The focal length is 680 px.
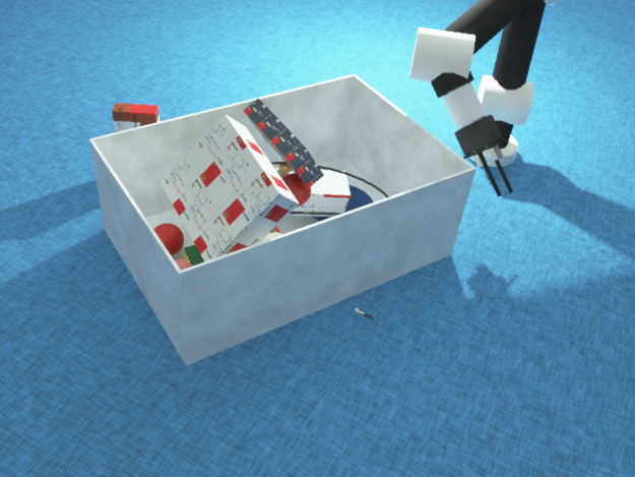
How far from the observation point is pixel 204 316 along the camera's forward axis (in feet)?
3.59

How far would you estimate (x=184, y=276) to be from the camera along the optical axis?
1.01 m

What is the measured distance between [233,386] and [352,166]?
0.69m

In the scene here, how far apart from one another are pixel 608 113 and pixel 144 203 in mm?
1322

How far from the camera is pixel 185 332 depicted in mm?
1091

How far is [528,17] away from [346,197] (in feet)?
1.91

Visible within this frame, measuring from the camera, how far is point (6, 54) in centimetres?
190.5

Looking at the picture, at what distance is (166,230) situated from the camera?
130.1 centimetres

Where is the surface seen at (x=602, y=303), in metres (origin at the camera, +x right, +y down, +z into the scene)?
(0.566, 0.129, 1.344)

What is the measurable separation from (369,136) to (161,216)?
49.4cm

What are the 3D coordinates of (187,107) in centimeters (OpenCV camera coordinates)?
(-34.1, -34.3, 177.0)

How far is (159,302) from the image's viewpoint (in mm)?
1173

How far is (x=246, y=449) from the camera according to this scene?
3.405 feet

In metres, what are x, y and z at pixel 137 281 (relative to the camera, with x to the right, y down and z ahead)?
(-0.339, 0.080, 1.268)

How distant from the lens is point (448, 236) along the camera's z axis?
1.37 metres

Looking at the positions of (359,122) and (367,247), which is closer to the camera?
(367,247)

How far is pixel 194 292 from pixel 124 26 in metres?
1.34

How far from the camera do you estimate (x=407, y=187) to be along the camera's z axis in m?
1.47

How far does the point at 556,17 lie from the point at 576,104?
62.0 cm
